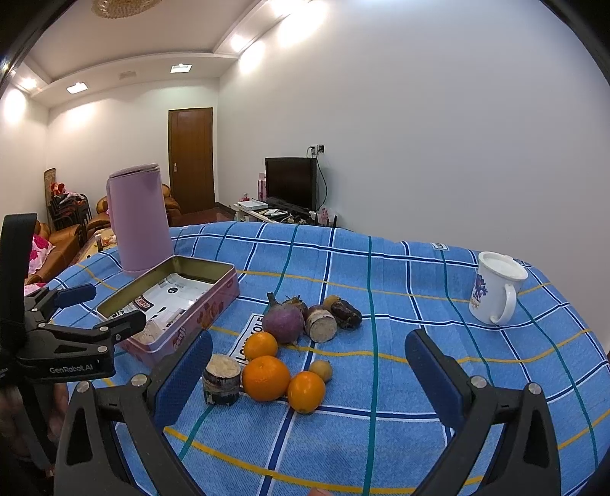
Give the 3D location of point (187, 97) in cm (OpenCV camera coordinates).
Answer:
(-223.6, -305.2, 309.5)

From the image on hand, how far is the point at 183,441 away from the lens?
0.461 feet

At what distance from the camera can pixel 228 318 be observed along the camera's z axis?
31.2 centimetres

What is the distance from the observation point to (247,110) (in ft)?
8.537

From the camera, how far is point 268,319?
263 mm

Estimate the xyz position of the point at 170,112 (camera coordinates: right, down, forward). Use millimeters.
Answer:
(-2483, -2701, 3018)

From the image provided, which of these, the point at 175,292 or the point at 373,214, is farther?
the point at 373,214

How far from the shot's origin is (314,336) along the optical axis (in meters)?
0.273

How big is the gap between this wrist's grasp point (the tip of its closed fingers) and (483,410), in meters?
0.099

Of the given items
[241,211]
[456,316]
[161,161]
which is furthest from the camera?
[161,161]

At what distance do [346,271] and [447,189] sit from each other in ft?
3.467

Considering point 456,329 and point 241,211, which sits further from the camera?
point 241,211

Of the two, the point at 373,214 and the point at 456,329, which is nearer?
the point at 456,329

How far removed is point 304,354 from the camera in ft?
0.850

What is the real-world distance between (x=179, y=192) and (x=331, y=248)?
14.073 ft

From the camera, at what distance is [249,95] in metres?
2.505

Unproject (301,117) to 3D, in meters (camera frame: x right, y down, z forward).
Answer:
(-0.060, -1.335, 1.859)

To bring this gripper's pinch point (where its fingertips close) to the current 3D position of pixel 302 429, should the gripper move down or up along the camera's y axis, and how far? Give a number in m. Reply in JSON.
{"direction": "down", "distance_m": 0.110}

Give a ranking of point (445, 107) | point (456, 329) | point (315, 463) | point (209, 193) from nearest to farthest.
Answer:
point (315, 463), point (456, 329), point (445, 107), point (209, 193)

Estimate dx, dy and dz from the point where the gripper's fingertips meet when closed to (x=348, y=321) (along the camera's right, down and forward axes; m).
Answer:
(0.050, 0.037, 0.158)

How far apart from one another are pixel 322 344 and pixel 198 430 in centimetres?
17.6

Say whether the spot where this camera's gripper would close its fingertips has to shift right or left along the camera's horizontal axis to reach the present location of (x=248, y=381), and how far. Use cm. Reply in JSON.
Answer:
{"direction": "left", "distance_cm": 5.7}

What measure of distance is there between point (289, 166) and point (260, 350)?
6.435ft

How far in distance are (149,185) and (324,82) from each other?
72.19 inches

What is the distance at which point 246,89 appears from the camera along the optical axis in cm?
251.2

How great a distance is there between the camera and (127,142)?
2.732 m

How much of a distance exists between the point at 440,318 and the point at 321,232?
0.281 meters
